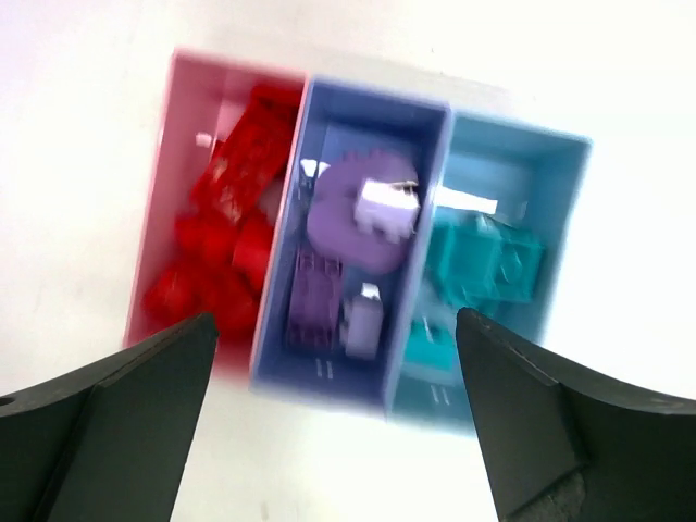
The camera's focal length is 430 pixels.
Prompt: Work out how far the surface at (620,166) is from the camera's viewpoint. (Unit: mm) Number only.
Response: 287

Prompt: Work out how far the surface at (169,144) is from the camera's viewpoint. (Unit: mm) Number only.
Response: 234

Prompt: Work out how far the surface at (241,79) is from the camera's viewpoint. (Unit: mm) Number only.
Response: 239

